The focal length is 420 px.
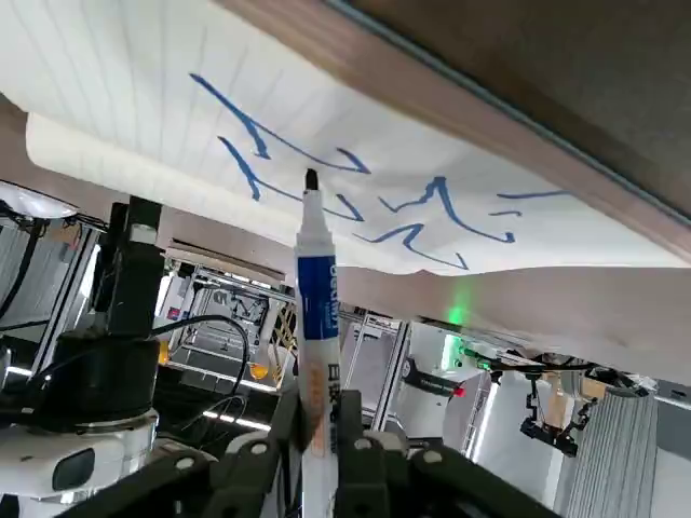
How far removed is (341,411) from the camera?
0.128 m

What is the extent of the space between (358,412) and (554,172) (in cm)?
8.7

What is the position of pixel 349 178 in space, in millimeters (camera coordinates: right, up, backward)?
(1, 27, -140)

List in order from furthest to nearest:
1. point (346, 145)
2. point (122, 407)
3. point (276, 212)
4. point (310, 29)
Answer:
point (122, 407), point (276, 212), point (346, 145), point (310, 29)

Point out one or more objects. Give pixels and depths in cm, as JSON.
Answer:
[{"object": "marker", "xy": [314, 314], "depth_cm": 13.0}]

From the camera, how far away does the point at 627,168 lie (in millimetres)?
91

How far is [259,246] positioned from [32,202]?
0.454 metres

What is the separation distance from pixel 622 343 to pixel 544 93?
14.90 inches

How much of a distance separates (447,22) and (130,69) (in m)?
0.083

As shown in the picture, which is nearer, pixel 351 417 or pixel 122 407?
pixel 351 417

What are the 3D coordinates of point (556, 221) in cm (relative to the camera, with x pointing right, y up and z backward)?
(6.2, 1.2, -12.3)

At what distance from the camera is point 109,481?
300 millimetres

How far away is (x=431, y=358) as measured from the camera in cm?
87.5

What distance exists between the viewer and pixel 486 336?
85.8 cm

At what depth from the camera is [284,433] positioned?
0.386ft

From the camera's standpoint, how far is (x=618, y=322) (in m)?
0.274

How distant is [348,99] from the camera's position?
0.091 meters

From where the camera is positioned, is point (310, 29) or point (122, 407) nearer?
point (310, 29)
